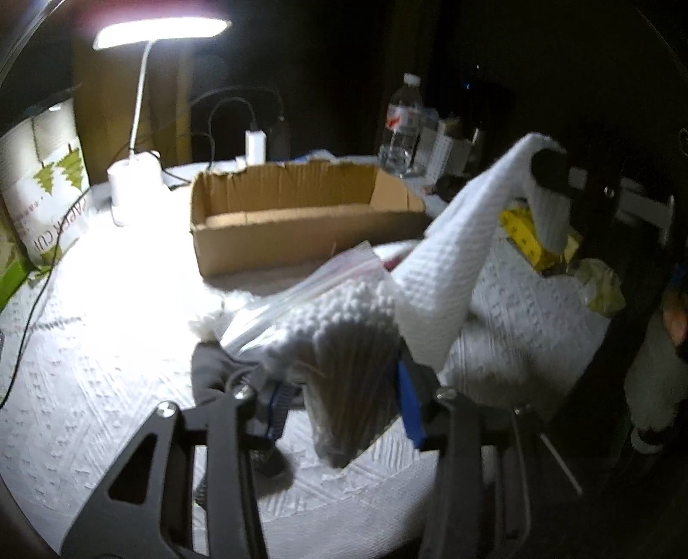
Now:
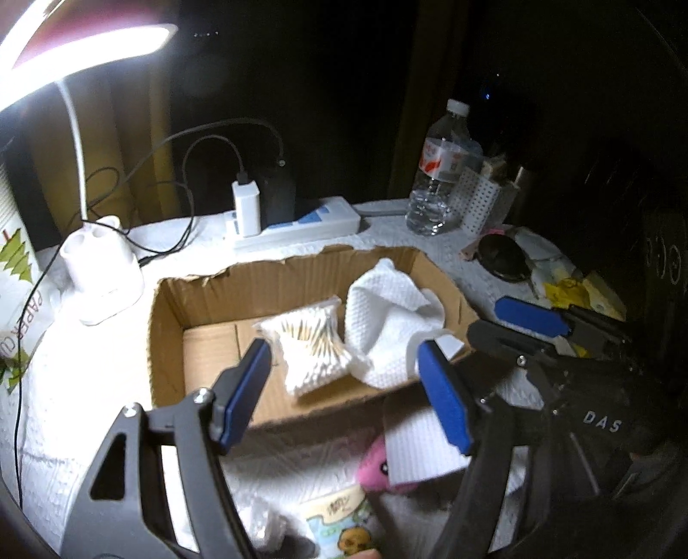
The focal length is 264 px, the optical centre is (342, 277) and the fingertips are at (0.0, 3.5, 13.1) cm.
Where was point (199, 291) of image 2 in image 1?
[223, 185]
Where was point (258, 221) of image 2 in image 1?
[264, 156]
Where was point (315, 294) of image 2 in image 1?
[303, 197]
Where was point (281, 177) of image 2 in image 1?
[280, 129]
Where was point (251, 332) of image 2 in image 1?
[257, 218]
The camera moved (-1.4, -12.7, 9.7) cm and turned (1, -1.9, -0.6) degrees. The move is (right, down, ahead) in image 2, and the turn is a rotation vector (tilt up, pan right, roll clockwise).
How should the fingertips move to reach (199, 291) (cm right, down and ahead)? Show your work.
Match in image 1: (223, 185)
Lens distortion: too large to triangulate
Depth: about 20.7 cm
Right of the camera: about -12.6 cm
Down from the camera: about 1.2 cm
Offset = (right, down, depth) - fingertips = (-12.6, 1.2, 20.7) - (0.0, 3.5, 13.1) = (-12.6, -2.3, 7.6) cm
Between the fingers? no
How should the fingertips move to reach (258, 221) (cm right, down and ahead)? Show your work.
Match in image 1: (264, 156)
Lens distortion: too large to triangulate
Depth: about 30.5 cm
Right of the camera: about -10.2 cm
Down from the camera: about -6.8 cm
Offset = (right, down, depth) - fingertips = (-10.2, -6.8, 30.5) - (0.0, 3.5, 13.1) = (-10.2, -10.3, 17.4) cm
Between the fingers? no
